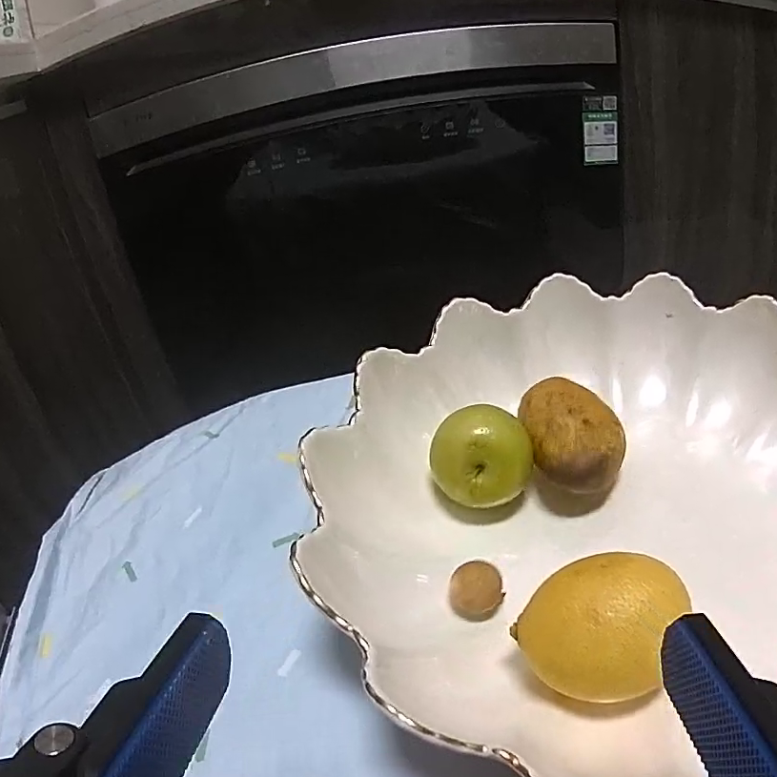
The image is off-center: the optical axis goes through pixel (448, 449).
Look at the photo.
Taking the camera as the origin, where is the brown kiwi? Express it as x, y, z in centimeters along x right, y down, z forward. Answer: 5.9, -1.0, 26.9
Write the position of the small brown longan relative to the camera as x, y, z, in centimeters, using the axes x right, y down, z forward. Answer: 1.3, 5.5, 23.5
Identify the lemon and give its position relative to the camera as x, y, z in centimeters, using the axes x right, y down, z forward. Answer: 5.0, 5.3, 17.7
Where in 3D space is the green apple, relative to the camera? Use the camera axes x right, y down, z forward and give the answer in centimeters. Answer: 1.6, -0.1, 25.9
